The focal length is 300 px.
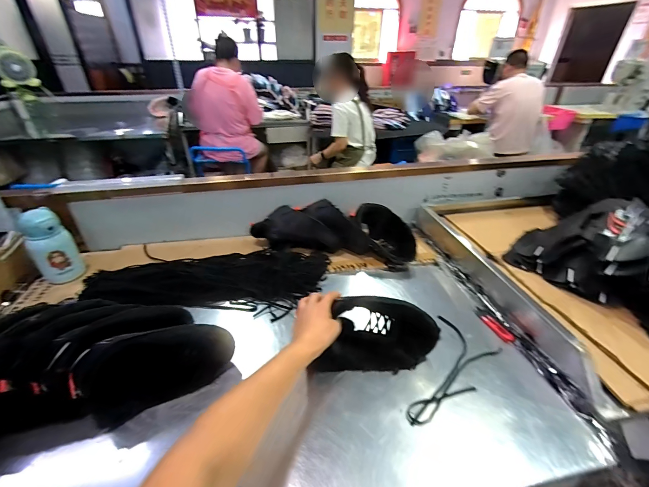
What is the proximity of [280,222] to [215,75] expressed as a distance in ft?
5.05

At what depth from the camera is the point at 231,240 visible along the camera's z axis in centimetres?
85.4

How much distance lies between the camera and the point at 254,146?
79.59 inches

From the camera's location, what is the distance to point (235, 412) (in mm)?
333

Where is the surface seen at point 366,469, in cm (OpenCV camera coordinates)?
(5.8, 30.9, 41.3)

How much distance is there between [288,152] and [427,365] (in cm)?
212.2

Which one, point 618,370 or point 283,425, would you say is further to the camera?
point 618,370

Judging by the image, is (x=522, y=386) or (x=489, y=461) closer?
(x=489, y=461)

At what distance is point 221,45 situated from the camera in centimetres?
186.1

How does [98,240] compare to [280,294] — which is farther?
[98,240]

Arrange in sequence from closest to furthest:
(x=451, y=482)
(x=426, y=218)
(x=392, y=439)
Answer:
(x=451, y=482) < (x=392, y=439) < (x=426, y=218)

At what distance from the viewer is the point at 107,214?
0.76 metres

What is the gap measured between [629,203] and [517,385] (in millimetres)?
507

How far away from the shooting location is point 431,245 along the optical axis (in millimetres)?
850

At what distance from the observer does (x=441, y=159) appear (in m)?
2.01

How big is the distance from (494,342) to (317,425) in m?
0.37

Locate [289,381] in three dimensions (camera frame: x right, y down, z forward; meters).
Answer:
(-0.046, 0.182, 0.398)

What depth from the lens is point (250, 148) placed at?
1987 millimetres

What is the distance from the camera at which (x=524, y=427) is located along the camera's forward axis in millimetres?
459

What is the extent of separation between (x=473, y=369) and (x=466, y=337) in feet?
0.21

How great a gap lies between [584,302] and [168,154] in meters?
2.11

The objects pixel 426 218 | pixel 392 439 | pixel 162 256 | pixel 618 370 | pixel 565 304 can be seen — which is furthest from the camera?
pixel 426 218

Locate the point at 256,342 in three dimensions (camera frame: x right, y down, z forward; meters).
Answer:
(-0.129, 0.188, 0.572)
